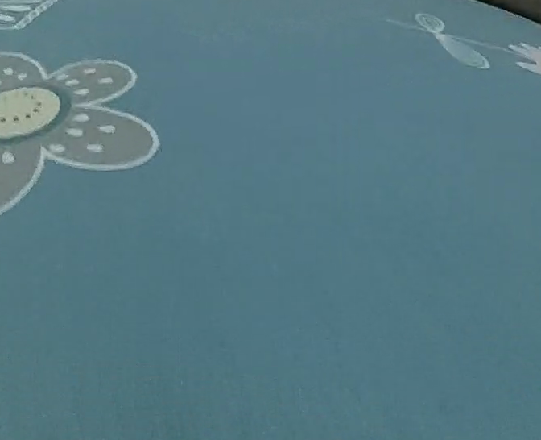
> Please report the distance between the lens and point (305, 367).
18.4 cm, roughly.
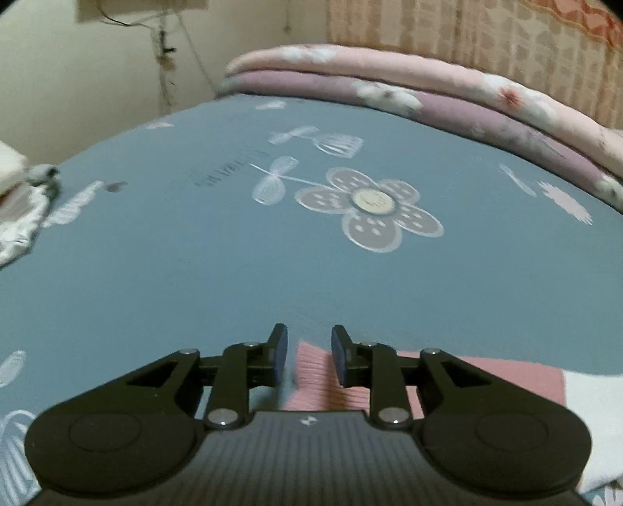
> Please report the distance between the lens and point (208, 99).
135.9 cm, roughly.
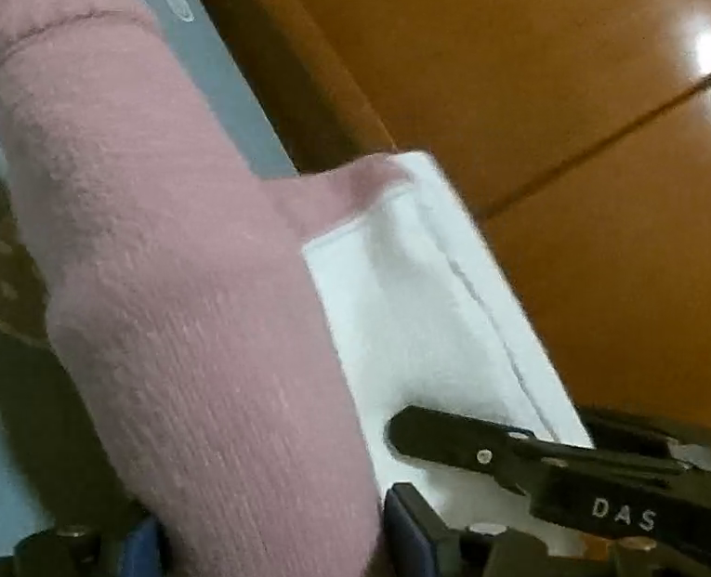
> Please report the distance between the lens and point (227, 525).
11.6 cm, roughly.
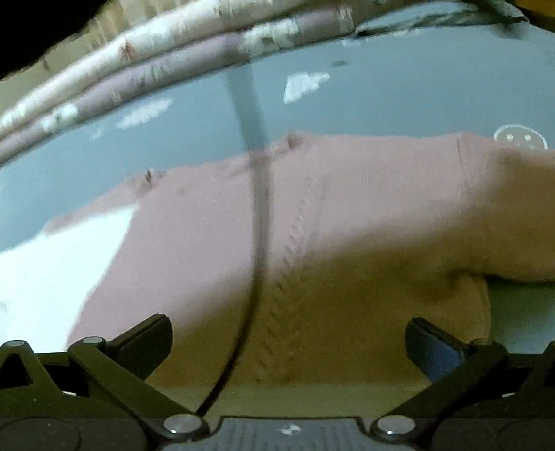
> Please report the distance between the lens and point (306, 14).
77.6 cm, roughly.
